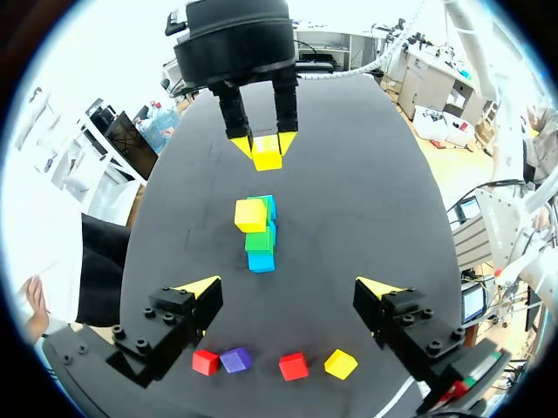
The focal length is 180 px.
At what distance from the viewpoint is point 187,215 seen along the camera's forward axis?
1.029 ft

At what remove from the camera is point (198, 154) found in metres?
0.385

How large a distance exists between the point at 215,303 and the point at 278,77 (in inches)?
6.60

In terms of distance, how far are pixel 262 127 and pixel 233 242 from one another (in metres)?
0.278

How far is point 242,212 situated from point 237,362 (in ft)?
0.658

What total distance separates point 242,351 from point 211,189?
28.9cm

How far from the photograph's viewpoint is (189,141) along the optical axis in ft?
1.366

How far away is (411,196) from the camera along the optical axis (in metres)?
0.288

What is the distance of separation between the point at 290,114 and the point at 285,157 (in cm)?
19.2

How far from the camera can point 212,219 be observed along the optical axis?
0.304 m

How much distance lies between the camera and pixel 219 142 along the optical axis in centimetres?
39.5

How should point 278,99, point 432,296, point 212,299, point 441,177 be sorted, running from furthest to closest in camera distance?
point 441,177
point 432,296
point 278,99
point 212,299

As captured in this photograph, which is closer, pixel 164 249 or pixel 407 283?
pixel 407 283

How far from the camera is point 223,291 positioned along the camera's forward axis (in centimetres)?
24.9

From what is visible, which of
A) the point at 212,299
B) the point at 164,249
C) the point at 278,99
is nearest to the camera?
the point at 212,299

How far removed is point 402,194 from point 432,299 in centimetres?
19.6

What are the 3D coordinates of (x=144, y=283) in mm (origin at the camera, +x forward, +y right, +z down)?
(257, -279, 138)

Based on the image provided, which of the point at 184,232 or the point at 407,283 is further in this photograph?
the point at 184,232

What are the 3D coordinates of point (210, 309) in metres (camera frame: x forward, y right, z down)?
(0.083, -0.042, 0.052)

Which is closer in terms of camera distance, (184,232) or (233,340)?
(233,340)

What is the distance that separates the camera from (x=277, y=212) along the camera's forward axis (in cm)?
29.8

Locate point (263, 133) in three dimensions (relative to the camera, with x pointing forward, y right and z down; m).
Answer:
(0.390, -0.054, -0.181)

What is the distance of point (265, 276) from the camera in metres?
0.256
